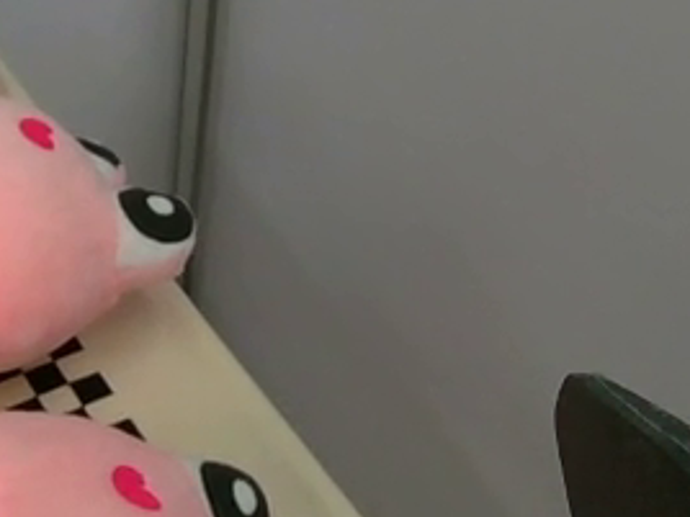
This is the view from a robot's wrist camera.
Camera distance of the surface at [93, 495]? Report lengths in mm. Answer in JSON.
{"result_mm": 222}
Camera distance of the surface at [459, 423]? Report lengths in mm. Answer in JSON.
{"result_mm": 644}
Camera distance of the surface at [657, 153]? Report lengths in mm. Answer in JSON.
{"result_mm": 452}
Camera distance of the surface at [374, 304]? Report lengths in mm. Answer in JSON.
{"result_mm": 701}
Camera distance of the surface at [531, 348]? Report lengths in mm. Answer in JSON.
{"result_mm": 563}
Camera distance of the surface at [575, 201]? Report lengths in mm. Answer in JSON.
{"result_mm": 505}
